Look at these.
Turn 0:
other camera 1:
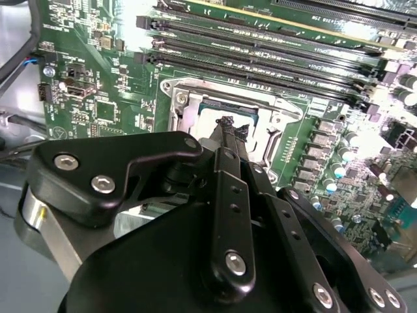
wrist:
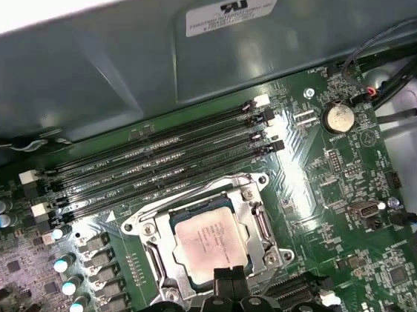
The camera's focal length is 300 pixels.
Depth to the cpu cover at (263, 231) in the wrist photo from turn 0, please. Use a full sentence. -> As far as I can tell, the cpu cover at (263, 231) in the wrist photo from turn 0 is 19.4 centimeters from the camera.
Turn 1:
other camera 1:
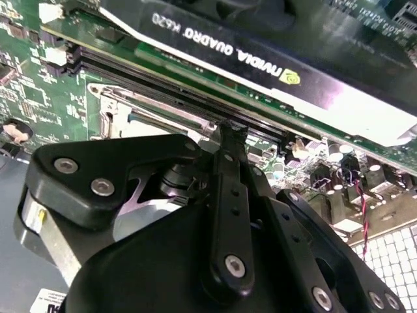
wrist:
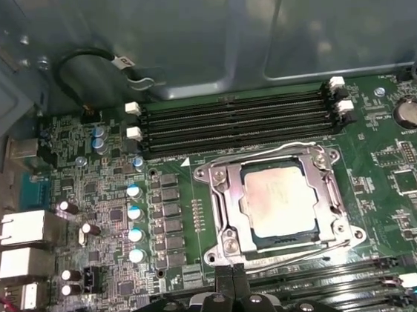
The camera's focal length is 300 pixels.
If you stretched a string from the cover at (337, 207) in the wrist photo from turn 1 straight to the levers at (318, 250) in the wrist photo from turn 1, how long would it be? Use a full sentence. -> Taking depth into account, the cover at (337, 207) in the wrist photo from turn 1 and the levers at (318, 250) in the wrist photo from turn 1 are 3.1 centimeters apart.
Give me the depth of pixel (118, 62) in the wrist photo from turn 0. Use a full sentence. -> Pixel (118, 62) in the wrist photo from turn 0 has a depth from the camera of 9.8 centimeters.
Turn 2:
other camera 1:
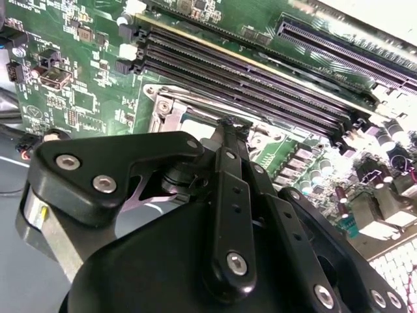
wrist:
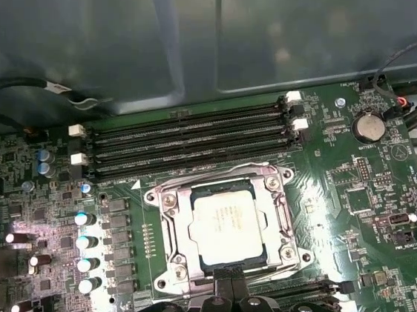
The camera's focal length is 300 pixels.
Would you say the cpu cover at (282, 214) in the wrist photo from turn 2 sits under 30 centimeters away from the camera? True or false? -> True.
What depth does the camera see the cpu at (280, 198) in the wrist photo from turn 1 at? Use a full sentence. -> As far as I can tell, the cpu at (280, 198) in the wrist photo from turn 1 is 18.6 centimeters from the camera.
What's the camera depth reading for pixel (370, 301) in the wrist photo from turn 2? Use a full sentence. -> Pixel (370, 301) in the wrist photo from turn 2 has a depth from the camera of 18.1 centimeters.
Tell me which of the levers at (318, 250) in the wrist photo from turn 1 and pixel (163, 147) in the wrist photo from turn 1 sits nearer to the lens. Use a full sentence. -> Of the levers at (318, 250) in the wrist photo from turn 1 and pixel (163, 147) in the wrist photo from turn 1, the one in front from the camera's view is the levers at (318, 250) in the wrist photo from turn 1.
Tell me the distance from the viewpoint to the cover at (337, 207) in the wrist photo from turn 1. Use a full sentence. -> From the lens, the cover at (337, 207) in the wrist photo from turn 1 is about 18.6 centimeters away.
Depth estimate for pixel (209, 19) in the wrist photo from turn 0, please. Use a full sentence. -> The camera sees pixel (209, 19) in the wrist photo from turn 0 at a depth of 9.0 centimeters.
